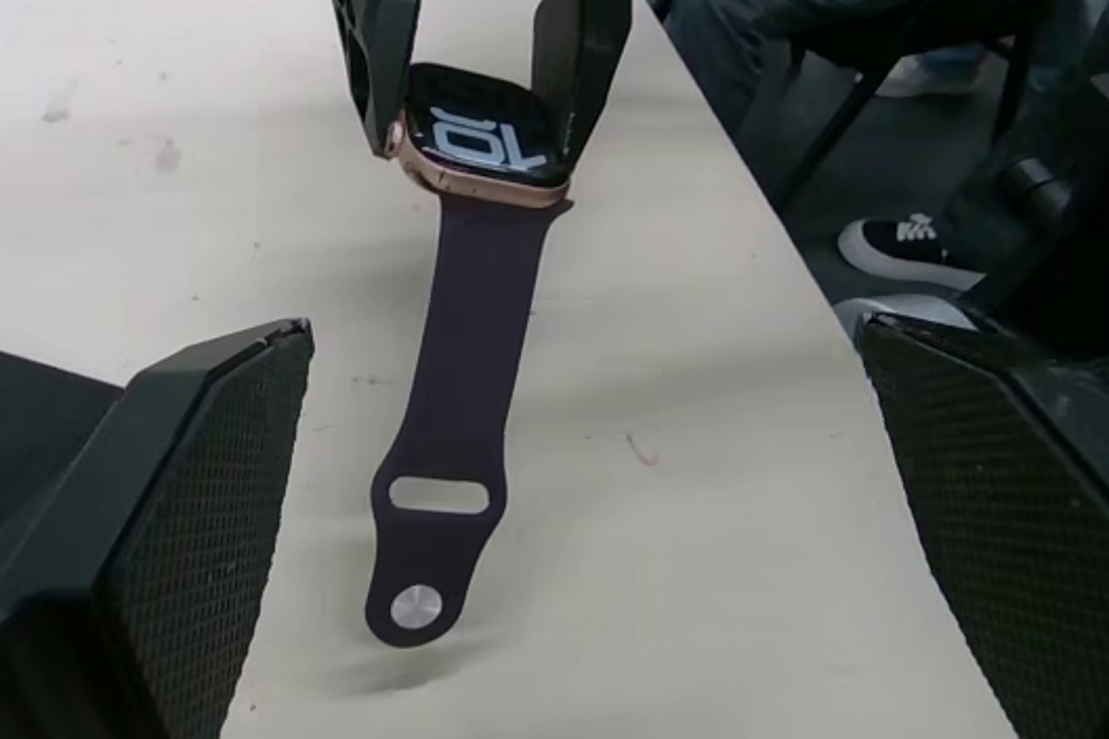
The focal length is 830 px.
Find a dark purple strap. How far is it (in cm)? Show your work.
Position in the image: (450, 439)
Edge pixels: (409, 646), (496, 205)
Apparent span = sqrt((496 - 409)**2 + (646 - 205)**2) = 449 px
Physical span ~ 8.9 cm
Depth = focal length * physical span / apparent span = 830 * 8.9 / 449 = 16.5 cm
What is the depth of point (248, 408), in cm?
8.1
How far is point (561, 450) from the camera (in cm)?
21.2
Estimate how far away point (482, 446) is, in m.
0.155
